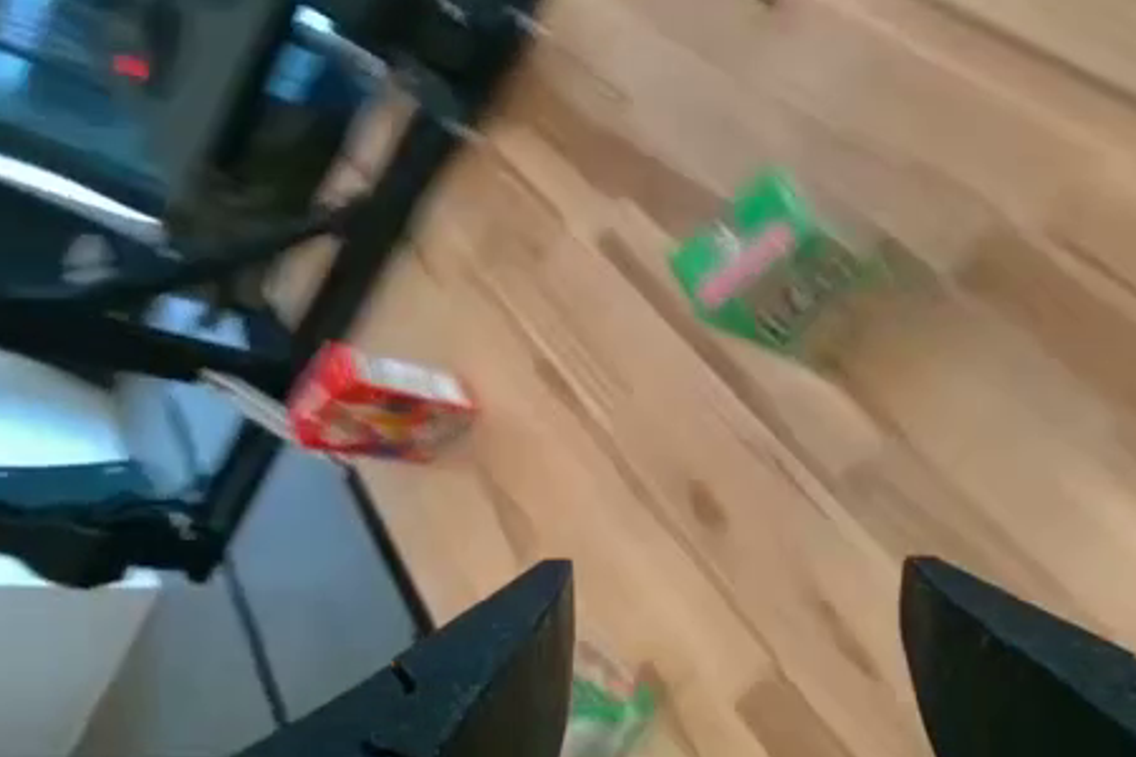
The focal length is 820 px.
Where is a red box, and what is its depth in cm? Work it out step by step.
Position in the image: (377, 407)
Edges: (297, 388), (461, 432)
Span in the image = sqrt((461 - 297)^2 + (432 - 388)^2) = 170 px
Physical span ≈ 13.0 cm
Depth = focal length * physical span / span in the image = 820 * 13.0 / 170 = 62.7 cm
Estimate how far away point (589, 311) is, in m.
0.613
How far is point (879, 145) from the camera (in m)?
0.482
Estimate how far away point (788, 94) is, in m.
0.529
